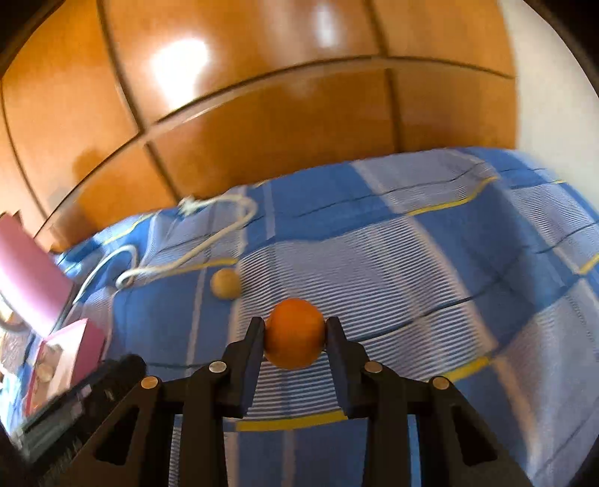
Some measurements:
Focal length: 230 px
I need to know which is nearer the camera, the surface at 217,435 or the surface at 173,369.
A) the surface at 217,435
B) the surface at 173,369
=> A)
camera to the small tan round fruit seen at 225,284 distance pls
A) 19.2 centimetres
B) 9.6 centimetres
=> A)
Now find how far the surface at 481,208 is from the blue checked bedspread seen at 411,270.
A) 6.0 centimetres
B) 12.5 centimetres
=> B)
